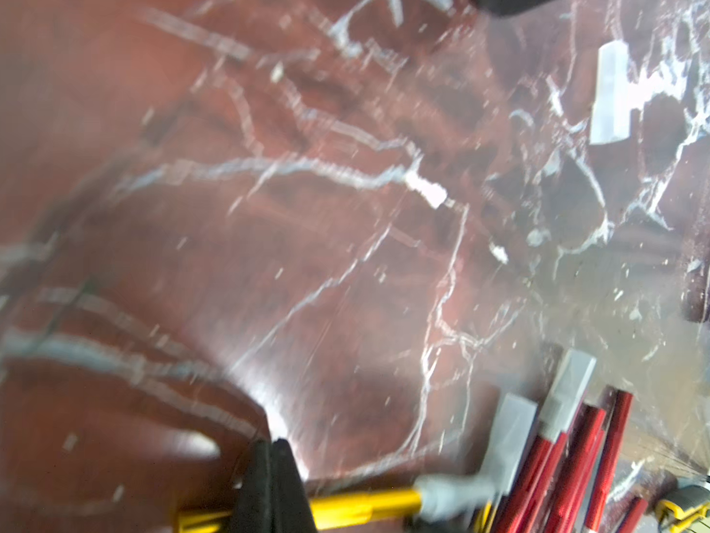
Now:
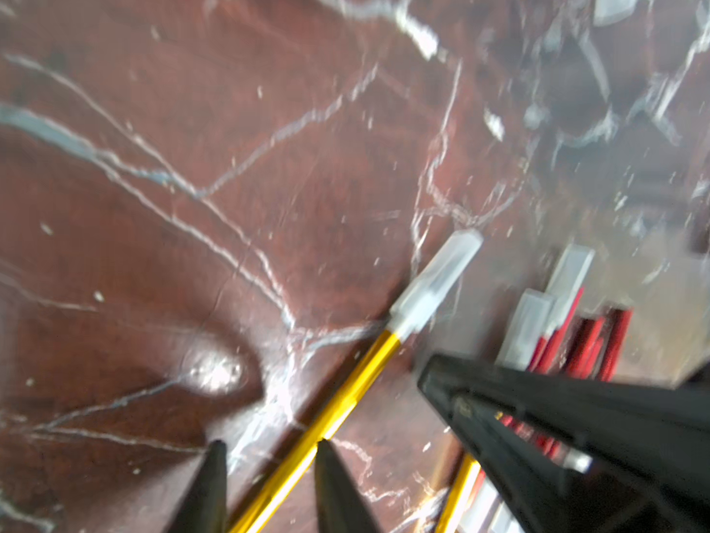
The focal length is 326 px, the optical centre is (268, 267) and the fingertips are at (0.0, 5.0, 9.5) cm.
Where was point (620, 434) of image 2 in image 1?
out of view
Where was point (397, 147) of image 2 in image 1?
[407, 292]
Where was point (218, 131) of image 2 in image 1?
[240, 316]
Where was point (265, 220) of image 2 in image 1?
[282, 386]
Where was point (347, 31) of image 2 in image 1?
[361, 202]
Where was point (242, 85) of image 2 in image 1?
[263, 270]
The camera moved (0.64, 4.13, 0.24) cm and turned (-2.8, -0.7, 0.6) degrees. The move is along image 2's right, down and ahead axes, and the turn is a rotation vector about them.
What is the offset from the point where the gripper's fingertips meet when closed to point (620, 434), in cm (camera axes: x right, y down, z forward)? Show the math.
Match in image 1: out of view, so can't triangulate
Estimated depth ≈ 9.1 cm
Right of the camera ≈ 9.8 cm
Down from the camera ≈ 4.4 cm
From the fingertips = (right, down, depth) - fingertips = (9.8, 4.4, 9.1) - (0.0, 5.0, 9.5) = (9.8, -0.6, -0.4) cm
If I closed now, would that point be between the fingertips? no
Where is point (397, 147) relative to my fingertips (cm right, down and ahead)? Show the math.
Match in image 1: (407, 292)
Lens distortion: small
Corrected for the turn = (407, 292) rotated by (2.8, 0.7, -0.6) degrees = (412, 275)
Shift in y = 275 - 147 = 128 px
Pixels from centre = 275 - 267 = 8 px
Depth = (focal length × move down - pixels from centre × move ahead) / shift = (326 × 4.13 - 8 × 0.24) / 128 = (1346.38 - 1.92) / 128 = 1344.46 / 128 = 10.5 cm
Right of the camera ≈ 4.1 cm
Down from the camera ≈ -3.6 cm
From the fingertips = (right, down, depth) - fingertips = (4.1, -3.6, 10.5) - (0.0, 5.0, 9.5) = (4.1, -8.6, 1.0) cm
If I closed now, would that point be between the fingertips? no
